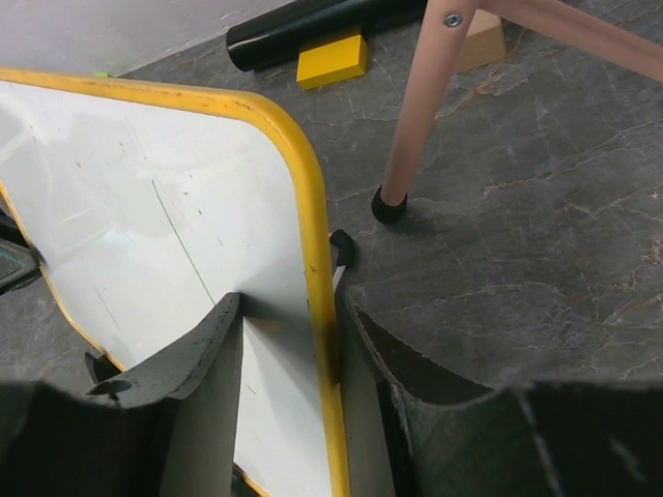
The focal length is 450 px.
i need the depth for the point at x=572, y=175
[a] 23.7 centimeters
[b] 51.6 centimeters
a
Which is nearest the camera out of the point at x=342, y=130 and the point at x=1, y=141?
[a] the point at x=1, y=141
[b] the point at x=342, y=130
a
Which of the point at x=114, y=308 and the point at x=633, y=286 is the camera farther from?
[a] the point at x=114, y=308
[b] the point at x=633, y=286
a
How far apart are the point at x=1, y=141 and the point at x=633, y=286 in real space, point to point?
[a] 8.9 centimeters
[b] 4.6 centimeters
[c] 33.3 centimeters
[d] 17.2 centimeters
c
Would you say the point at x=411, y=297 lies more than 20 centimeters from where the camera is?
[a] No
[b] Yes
b
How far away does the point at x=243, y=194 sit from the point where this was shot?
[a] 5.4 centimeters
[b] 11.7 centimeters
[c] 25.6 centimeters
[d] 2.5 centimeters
b
